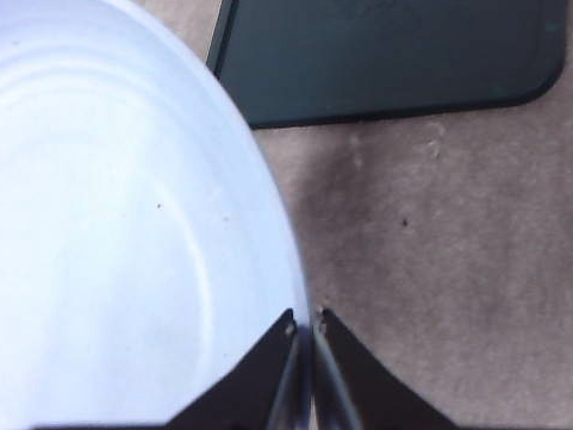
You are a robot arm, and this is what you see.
Operator: does the camera sit more than 9 inches from point 562,70
Robot: Yes.
Operator: How far does the blue plate at 85,257 lie from the point of view of this shot?
Robot: 7.2 inches.
Operator: which of point 269,75 and point 276,205 does the camera see from farther away
Robot: Point 269,75.
Operator: What's the range from the camera to point 2,198?
Robot: 7.5 inches.
Operator: What's the distance to point 95,393 from the camera position?
Robot: 7.3 inches.
Operator: Tell which is farther away: point 43,390 or point 399,242.
Robot: Point 399,242.
